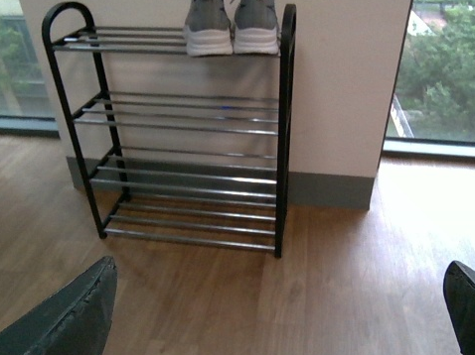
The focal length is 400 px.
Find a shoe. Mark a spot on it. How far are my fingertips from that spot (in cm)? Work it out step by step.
Where the fingertips would meet: pixel (279, 271), depth ≈ 10.0 cm
Shoe: pixel (207, 24), depth ≈ 68.4 cm
Forward = object depth - fingertip depth = 68.4 - 10.0 = 58.4 cm
Right of the fingertips ≈ -8.0 cm
Down from the fingertips ≈ -29.7 cm
Distance = sqrt(forward^2 + right^2 + down^2) = sqrt(58.4^2 + (-8.0)^2 + (-29.7)^2) = 66.0 cm
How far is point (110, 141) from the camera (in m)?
1.127
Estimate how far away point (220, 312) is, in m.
0.797
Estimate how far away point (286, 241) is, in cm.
95.9
